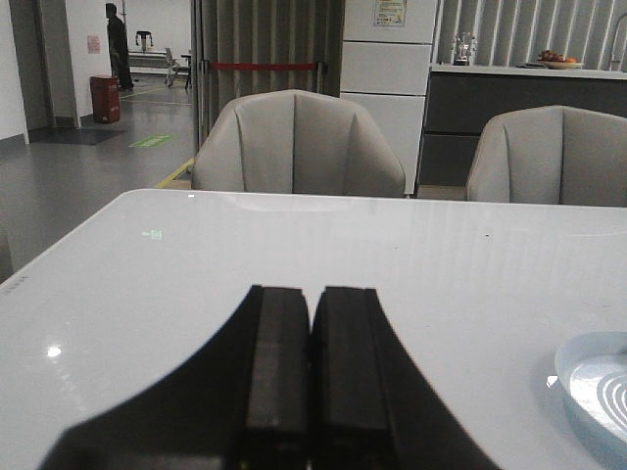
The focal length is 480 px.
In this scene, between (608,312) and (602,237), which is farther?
(602,237)

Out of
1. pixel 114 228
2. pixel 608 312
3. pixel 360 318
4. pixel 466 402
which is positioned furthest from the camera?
pixel 114 228

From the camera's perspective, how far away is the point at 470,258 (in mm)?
664

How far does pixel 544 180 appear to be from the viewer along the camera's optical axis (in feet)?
3.548

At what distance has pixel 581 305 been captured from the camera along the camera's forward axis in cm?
55.3

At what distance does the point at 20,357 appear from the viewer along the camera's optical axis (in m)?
0.418

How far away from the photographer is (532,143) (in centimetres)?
107.7

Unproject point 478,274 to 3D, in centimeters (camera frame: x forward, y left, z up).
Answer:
(61.7, -21.0, -7.9)

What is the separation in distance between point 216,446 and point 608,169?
119.1 cm

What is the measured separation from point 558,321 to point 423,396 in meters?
0.507

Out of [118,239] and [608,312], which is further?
[118,239]

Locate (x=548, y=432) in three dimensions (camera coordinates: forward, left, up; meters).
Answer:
(0.362, -0.174, -0.164)

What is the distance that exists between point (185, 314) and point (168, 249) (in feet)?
0.585

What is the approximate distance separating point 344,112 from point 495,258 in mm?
612

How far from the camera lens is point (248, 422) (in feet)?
0.237

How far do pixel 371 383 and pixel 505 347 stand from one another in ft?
1.423

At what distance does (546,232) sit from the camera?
772 millimetres

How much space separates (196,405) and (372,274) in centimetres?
54.1

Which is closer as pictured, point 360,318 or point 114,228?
point 360,318

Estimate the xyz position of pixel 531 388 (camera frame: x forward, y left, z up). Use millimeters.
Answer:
(409, -183, -148)

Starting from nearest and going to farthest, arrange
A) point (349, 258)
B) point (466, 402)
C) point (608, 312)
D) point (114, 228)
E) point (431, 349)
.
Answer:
point (466, 402), point (431, 349), point (608, 312), point (349, 258), point (114, 228)

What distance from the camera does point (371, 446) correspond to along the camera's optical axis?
0.231 feet

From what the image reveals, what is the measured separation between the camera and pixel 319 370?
86 millimetres
